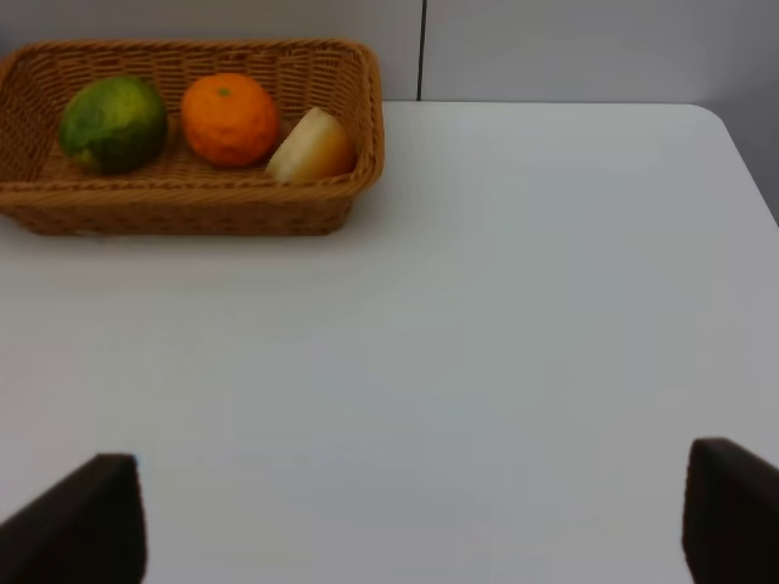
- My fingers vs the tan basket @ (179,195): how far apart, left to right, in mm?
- left by 138 mm
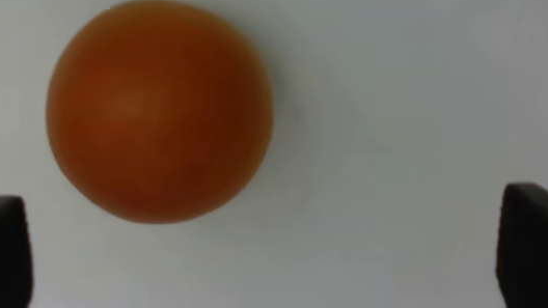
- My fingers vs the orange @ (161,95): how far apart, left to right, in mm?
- left by 24 mm
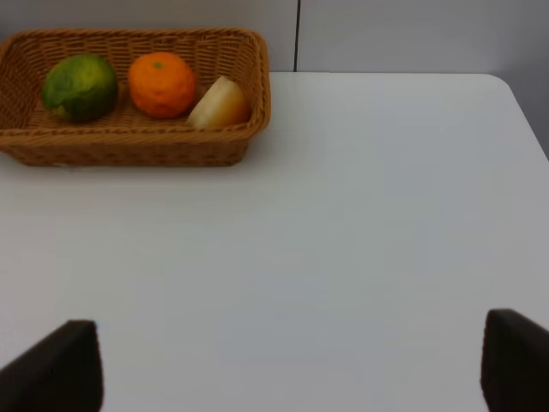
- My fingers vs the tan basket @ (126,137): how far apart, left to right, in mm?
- left by 138 mm
